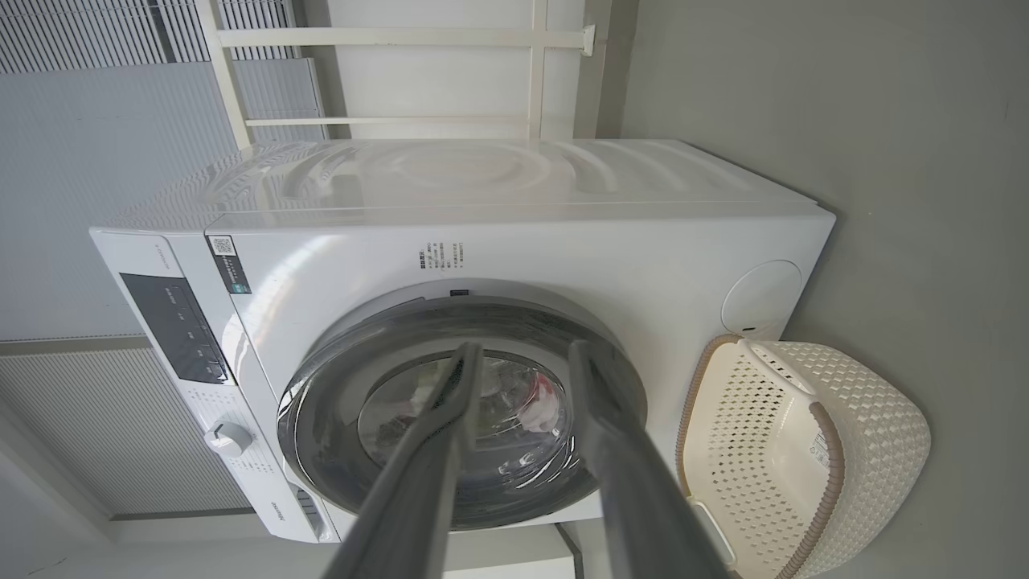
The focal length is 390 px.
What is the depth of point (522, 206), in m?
0.429
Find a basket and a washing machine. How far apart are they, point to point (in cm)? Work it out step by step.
Basket: pixel (801, 455), depth ≈ 51.8 cm
Washing machine: pixel (338, 256), depth ≈ 39.0 cm
Difference in the image plane ≈ 61.8 cm
Depth difference = 51.8 − 39.0 = 12.8 cm
Total distance = √(difference in the image plane² + depth difference²) = √(61.8² + 12.8²) = 63.1 cm
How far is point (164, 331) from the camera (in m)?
0.424
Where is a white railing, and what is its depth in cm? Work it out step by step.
Location: (541, 39)
Edge pixels: (215, 74), (543, 74)
Size in the image = 543 − 215 = 328 px
Physical size ≈ 80.7 cm
Distance from the camera = focal length × physical size / size in the image = 390 × 80.7 / 328 = 96.0 cm
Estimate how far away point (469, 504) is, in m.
0.610
